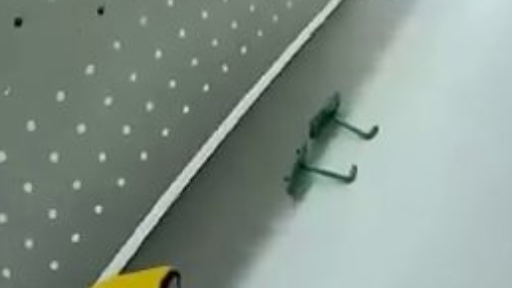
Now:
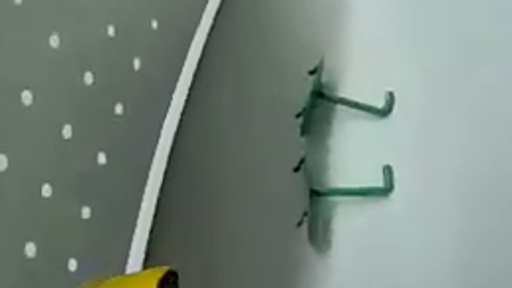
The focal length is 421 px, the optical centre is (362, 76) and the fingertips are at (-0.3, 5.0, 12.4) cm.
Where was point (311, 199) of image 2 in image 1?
[299, 169]
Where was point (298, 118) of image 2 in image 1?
[311, 123]
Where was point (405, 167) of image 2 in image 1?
[368, 169]
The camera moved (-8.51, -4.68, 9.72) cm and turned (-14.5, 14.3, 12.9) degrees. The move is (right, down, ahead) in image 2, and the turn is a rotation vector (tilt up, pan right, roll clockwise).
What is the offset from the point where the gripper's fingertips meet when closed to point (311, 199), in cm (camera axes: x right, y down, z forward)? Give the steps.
Match in image 1: (299, 169)
Lens distortion: small
Without the rotation = (299, 169) rotated by (14.5, -14.3, -12.9) degrees = (201, 88)
Parallax in y = 88 − 199 = -111 px
Pixels from centre = 88 − 76 = 12 px
Depth = (focal length × move down − pixels from centre × move ahead) ÷ parallax = (421 × (-4.68) − 12 × 9.72) ÷ (-111) = (-1970.28 − 116.64) ÷ (-111) = -2086.92 ÷ (-111) = 18.8 cm
Right of the camera ≈ -2.4 cm
Down from the camera ≈ 5.7 cm
From the fingertips = (right, down, depth) − fingertips = (-2.4, 5.7, 18.8) − (-0.3, 5.0, 12.4) = (-2.1, 0.7, 6.4) cm
Would the fingertips close on that exact spot? no
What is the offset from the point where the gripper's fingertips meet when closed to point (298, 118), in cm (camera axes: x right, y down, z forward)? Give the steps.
Match in image 1: (311, 123)
Lens distortion: small
Without the rotation = (311, 123) rotated by (14.5, -14.3, -12.9) degrees = (199, 39)
Parallax in x = 199 − 298 = -99 px
Pixels from centre = 199 − 362 = -163 px
Depth = (focal length × move right − pixels from centre × move ahead) ÷ parallax = (421 × (-8.51) − (-163) × 9.72) ÷ (-99) = (-3582.71 − (-1584.36)) ÷ (-99) = -1998.35 ÷ (-99) = 20.2 cm
Right of the camera = (x − centre x) × depth ÷ focal length = (298 − 362) × 20.2 ÷ 421 = -3.1 cm
Down from the camera = (y − centre y) × depth ÷ focal length = (118 − 76) × 20.2 ÷ 421 = 2.0 cm
From the fingertips = (right, down, depth) − fingertips = (-3.1, 2.0, 20.2) − (-0.3, 5.0, 12.4) = (-2.8, -3.0, 7.8) cm
Would the fingertips close on that exact spot? no
